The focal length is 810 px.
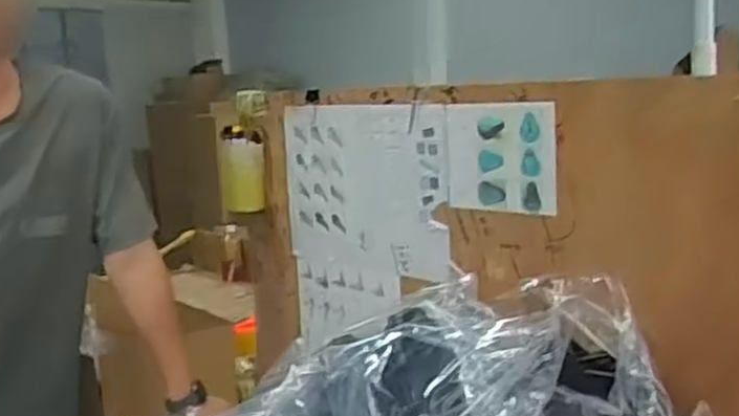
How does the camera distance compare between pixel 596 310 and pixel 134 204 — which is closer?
pixel 596 310

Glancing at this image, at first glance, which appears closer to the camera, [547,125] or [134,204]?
[547,125]

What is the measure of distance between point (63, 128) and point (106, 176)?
0.350ft

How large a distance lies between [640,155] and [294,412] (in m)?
0.562

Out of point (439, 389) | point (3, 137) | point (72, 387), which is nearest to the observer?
point (439, 389)

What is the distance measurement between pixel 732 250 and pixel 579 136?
24.7 centimetres

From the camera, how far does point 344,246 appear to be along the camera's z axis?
58.09 inches

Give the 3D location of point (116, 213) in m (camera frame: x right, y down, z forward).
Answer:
(-0.422, 0.009, 1.384)

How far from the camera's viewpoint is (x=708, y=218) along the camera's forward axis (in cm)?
101.9

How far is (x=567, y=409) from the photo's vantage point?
93.6 cm

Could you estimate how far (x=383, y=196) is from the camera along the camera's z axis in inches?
54.01

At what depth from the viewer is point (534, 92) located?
3.650ft

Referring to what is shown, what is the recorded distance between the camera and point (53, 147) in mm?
1305

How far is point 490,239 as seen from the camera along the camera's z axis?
48.70 inches

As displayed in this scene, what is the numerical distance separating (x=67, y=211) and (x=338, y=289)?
0.488m

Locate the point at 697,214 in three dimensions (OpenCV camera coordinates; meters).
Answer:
(0.428, 0.008, 1.031)

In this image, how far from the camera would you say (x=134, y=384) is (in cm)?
149.5

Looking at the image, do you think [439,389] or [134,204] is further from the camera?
[134,204]

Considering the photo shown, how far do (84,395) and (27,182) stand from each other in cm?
47.3

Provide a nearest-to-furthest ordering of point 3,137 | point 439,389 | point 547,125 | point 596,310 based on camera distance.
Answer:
point 439,389
point 596,310
point 547,125
point 3,137

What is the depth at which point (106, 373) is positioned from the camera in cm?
155.8

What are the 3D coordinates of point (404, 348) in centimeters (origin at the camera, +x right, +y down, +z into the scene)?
(3.5, 14.3, 82.1)

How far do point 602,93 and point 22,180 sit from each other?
0.874 meters
